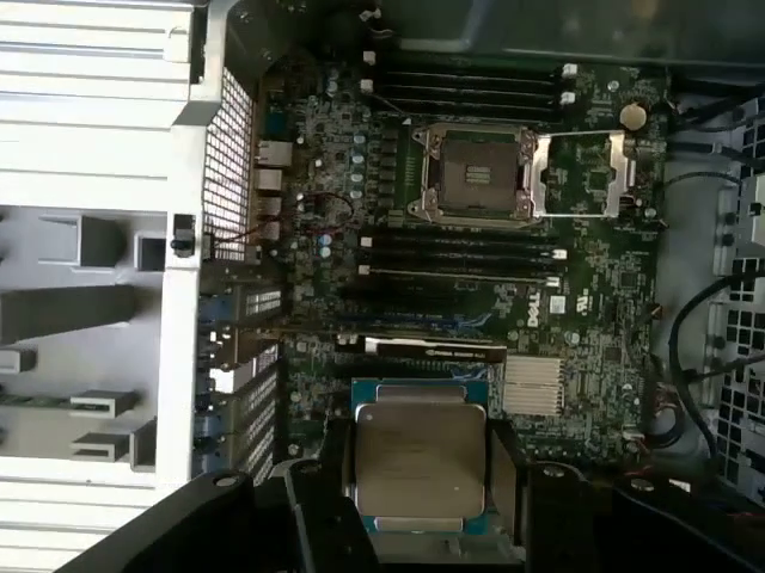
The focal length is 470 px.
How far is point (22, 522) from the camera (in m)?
0.402
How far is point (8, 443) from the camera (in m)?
0.389
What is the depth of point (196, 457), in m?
0.238
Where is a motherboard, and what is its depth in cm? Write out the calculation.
Position in the image: (469, 229)
Opposite edges: (267, 252), (654, 262)
Size in the image = √((654 - 267)² + (262 - 252)²) = 387 px
Actual size ≈ 29.5 cm
Depth = focal length · actual size / size in the image = 470 · 29.5 / 387 = 35.8 cm
